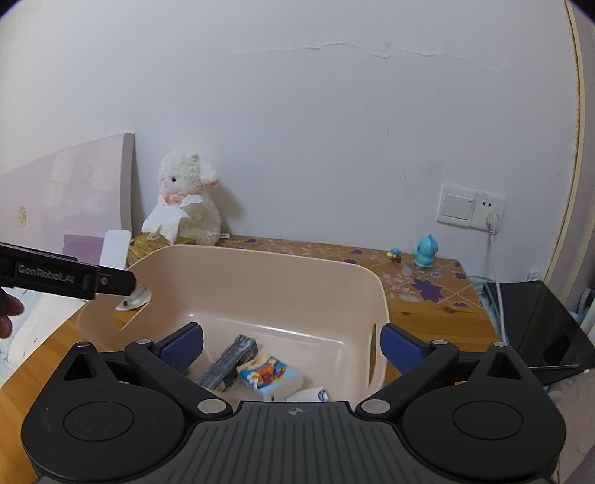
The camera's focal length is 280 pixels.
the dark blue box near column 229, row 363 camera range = 29.9cm
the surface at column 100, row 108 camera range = 58.6cm
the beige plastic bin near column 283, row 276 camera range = 34.7cm
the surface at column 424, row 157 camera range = 51.6cm
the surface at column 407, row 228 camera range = 59.5cm
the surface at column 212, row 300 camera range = 38.9cm
